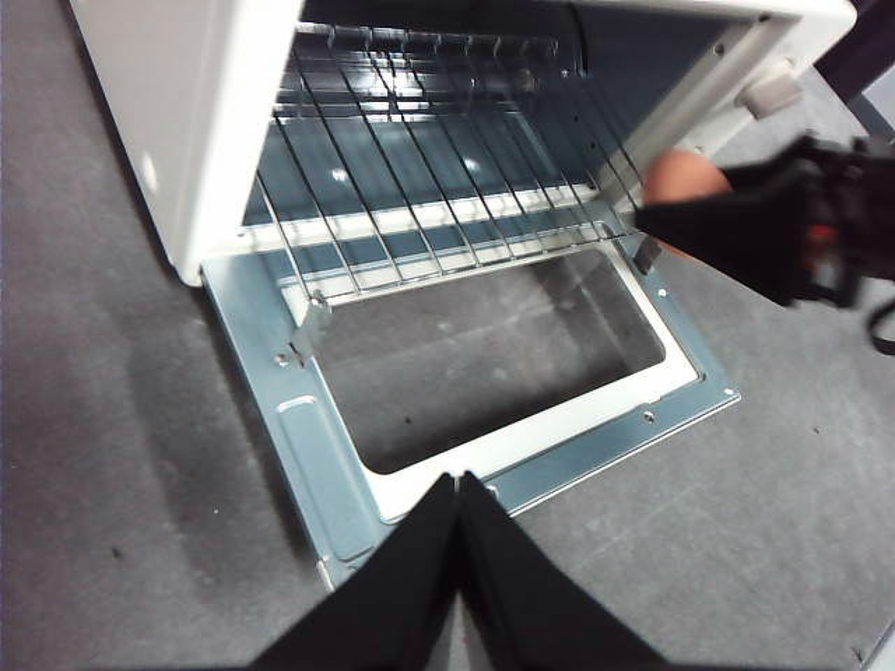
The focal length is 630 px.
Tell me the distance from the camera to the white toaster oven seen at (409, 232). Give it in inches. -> 14.2
